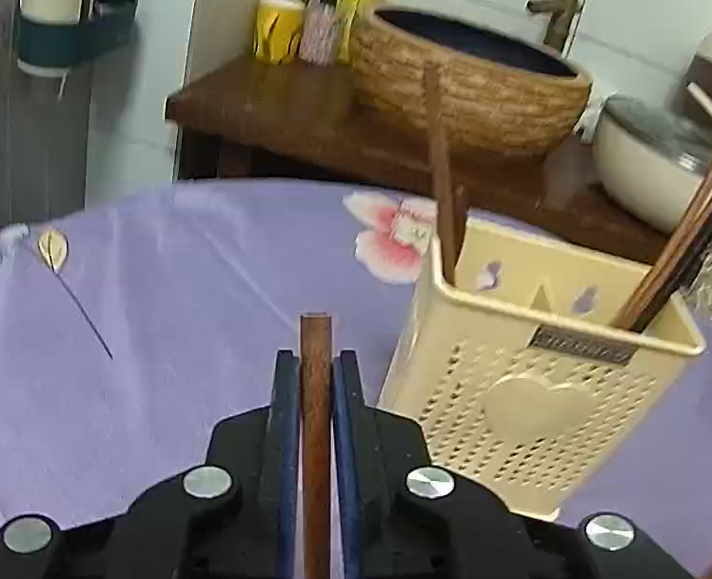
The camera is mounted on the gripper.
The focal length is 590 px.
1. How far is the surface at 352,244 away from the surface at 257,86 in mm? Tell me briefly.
Looks like 440 mm.
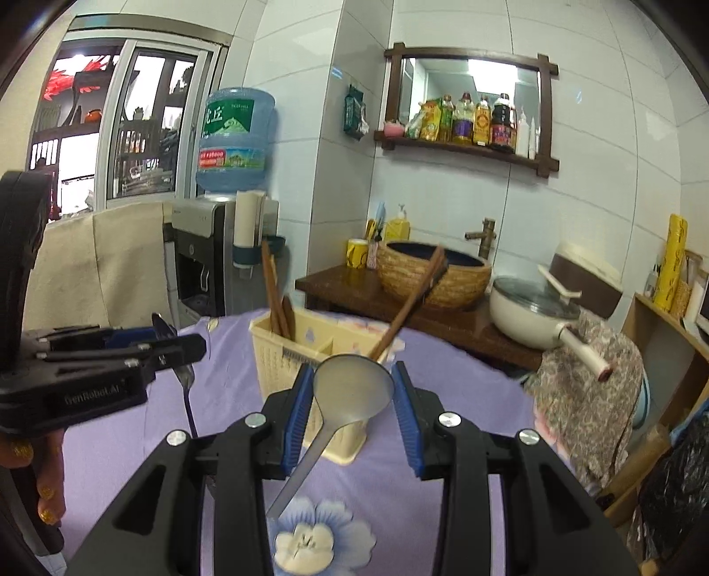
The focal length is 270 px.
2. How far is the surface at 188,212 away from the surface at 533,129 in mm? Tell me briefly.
Looks like 1275 mm.
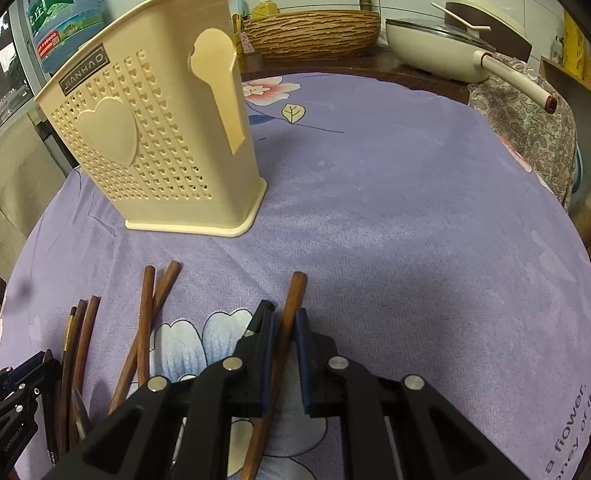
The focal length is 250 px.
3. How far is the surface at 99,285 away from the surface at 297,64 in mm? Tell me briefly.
Looks like 591 mm.
